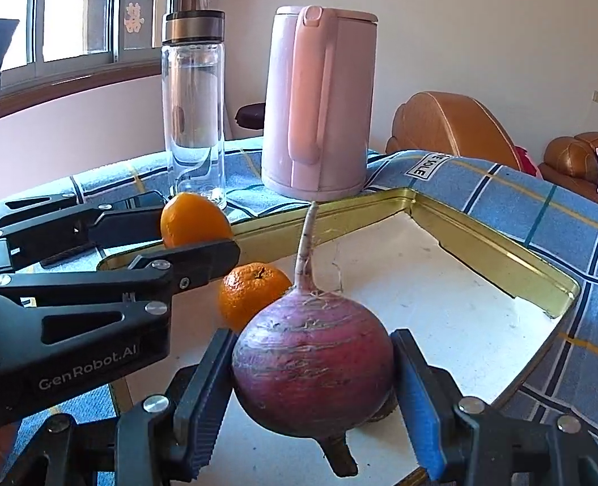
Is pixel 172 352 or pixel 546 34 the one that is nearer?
pixel 172 352

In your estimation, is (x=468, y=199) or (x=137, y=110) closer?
(x=468, y=199)

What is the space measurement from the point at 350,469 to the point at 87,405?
0.152 meters

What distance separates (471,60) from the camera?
1.959m

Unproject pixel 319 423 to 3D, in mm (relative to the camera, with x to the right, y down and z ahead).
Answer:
(5, 50, 87)

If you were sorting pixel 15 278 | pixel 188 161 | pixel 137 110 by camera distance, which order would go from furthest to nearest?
pixel 137 110
pixel 188 161
pixel 15 278

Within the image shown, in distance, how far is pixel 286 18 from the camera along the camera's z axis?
325mm

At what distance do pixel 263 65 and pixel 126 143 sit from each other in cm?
127.4

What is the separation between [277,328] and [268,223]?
171mm

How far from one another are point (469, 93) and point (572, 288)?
2393 mm

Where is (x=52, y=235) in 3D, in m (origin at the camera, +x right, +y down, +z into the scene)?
(-0.117, -0.004, 0.135)

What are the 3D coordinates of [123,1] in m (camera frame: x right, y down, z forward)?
(-0.867, -1.173, 1.231)

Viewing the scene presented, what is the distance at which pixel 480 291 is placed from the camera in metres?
0.258

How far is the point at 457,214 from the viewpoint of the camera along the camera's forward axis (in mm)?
289

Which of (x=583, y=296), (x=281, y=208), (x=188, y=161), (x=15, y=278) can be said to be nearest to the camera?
(x=15, y=278)

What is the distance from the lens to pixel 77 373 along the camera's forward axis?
0.077 metres

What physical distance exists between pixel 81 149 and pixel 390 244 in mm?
1411

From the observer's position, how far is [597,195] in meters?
1.516

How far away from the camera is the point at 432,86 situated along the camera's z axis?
2123 mm

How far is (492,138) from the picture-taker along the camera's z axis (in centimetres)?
109.4

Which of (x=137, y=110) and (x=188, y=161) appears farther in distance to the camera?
(x=137, y=110)

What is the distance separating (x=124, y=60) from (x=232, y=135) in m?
1.087

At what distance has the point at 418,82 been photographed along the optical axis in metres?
2.134
